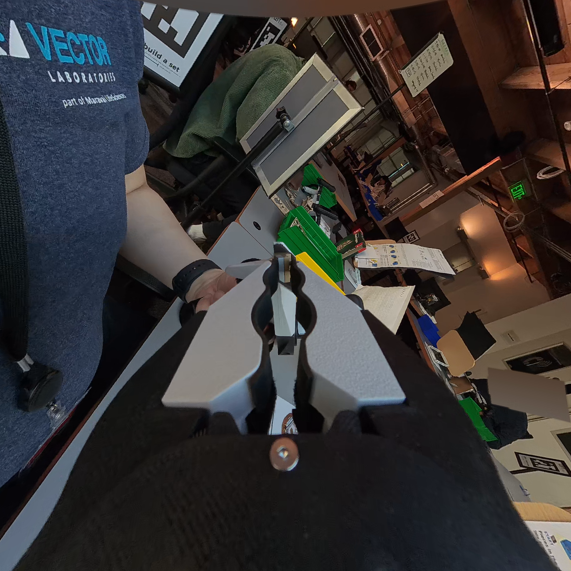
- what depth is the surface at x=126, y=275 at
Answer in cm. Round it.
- It's roughly 44 cm from the lens.
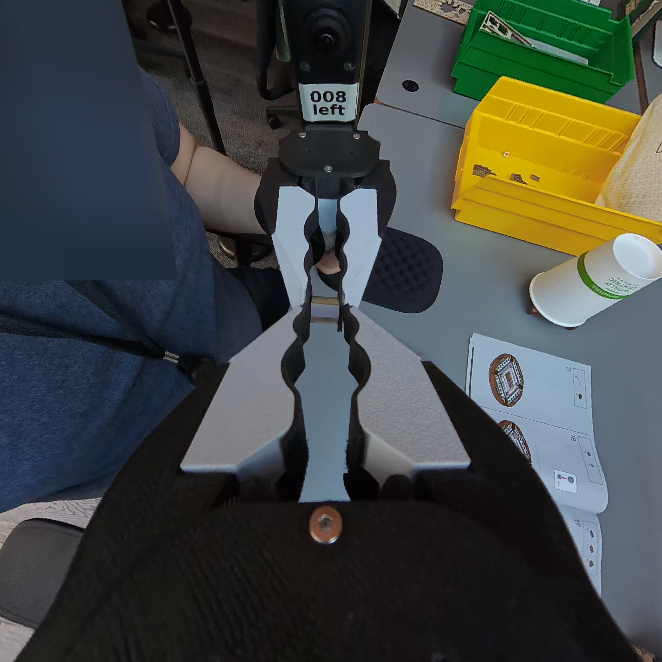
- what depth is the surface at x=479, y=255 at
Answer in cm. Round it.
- It's roughly 45 cm from the lens.
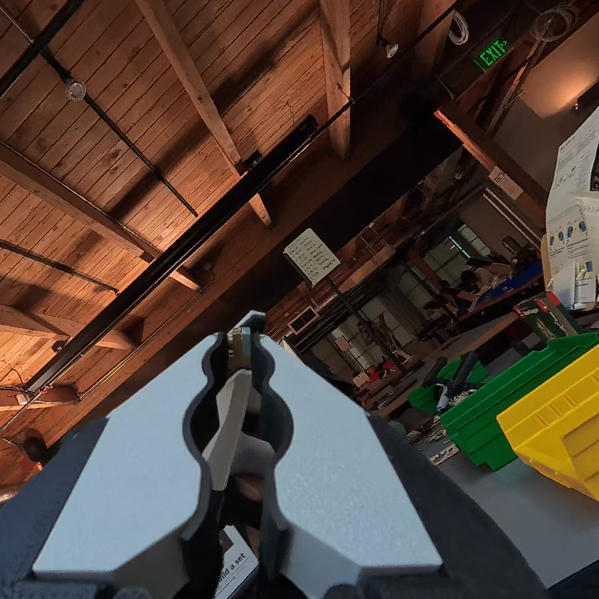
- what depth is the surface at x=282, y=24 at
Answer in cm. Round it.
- It's roughly 367 cm from the lens.
